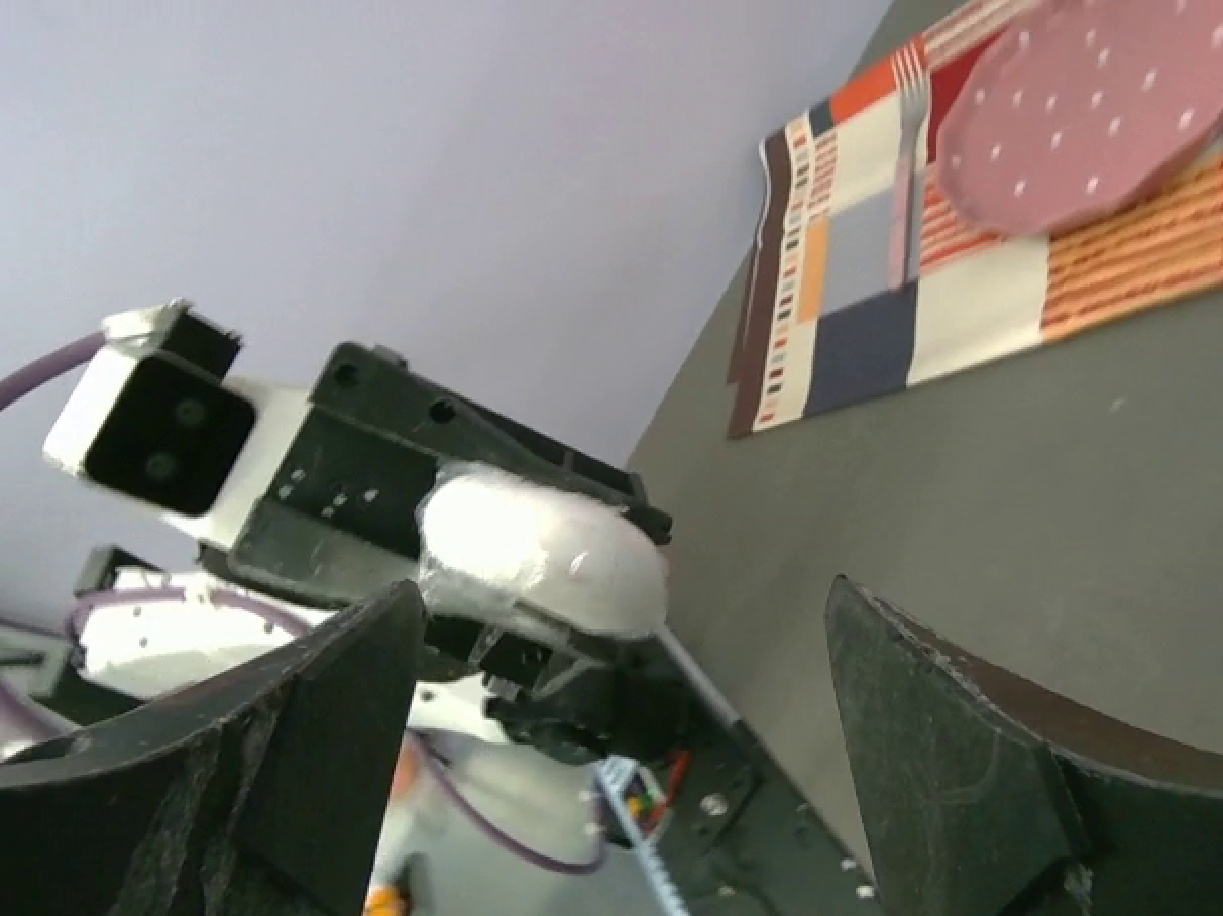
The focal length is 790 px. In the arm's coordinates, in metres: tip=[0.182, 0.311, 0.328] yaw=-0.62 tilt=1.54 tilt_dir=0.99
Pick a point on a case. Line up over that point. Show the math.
Case: pixel (541, 549)
Going straight down, the gripper lands at: (1213, 851)
Gap right in the picture ≈ -0.012 m
Gap up in the picture ≈ 0.012 m
Picture right, in the arm's axes = (cos(yaw), sin(yaw)) = (cos(-0.62), sin(-0.62)) = (0.814, -0.581)
Picture up, in the arm's axes = (-sin(yaw), cos(yaw)) = (0.581, 0.814)
Move = gap right * picture right + gap up * picture up = -0.012 * (0.814, -0.581) + 0.012 * (0.581, 0.814) = (-0.003, 0.017) m
Target = tip + move = (0.182, 0.311) + (-0.003, 0.017) = (0.179, 0.328) m
Distance to move = sqrt((-0.003)^2 + 0.017^2) = 0.017 m
Lined up before moving (within 0.02 m)? 0.017 < 0.02, so yes
